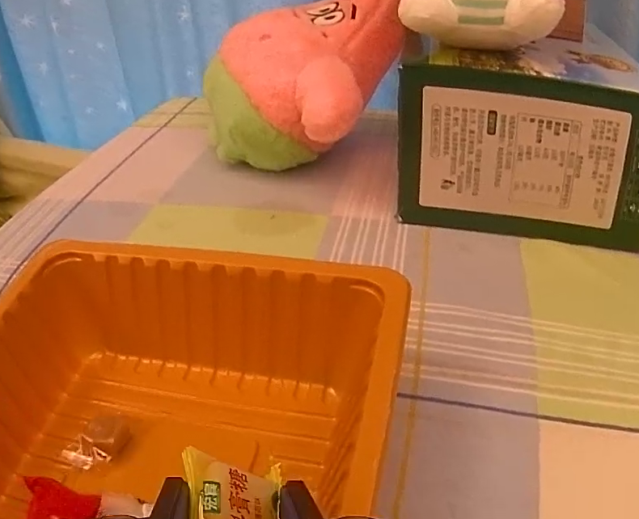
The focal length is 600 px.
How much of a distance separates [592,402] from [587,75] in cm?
22.8

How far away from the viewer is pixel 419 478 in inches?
10.99

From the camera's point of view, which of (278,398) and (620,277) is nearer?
(278,398)

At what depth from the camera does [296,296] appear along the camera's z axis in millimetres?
314

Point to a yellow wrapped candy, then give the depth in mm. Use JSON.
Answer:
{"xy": [235, 505], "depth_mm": 130}

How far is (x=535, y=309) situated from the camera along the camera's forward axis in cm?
38.0

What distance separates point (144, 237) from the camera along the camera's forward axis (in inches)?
18.07

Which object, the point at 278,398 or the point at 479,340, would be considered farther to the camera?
the point at 479,340

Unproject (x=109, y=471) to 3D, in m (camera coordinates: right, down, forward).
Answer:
(-0.106, 0.107, 0.281)

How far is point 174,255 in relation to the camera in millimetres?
323

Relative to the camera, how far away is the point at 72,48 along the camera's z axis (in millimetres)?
1107

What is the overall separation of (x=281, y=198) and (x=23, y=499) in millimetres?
317

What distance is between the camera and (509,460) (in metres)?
0.286

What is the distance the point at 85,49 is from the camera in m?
1.101

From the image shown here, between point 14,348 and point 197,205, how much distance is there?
233 millimetres

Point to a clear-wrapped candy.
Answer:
(101, 437)

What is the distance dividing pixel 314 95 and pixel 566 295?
23.9 cm

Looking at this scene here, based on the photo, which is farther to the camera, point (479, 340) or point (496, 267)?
point (496, 267)

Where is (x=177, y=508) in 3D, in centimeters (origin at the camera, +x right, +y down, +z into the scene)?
(-2.7, 4.8, 10.7)

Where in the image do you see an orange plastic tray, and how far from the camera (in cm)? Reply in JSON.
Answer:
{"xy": [235, 268], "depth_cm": 31.7}
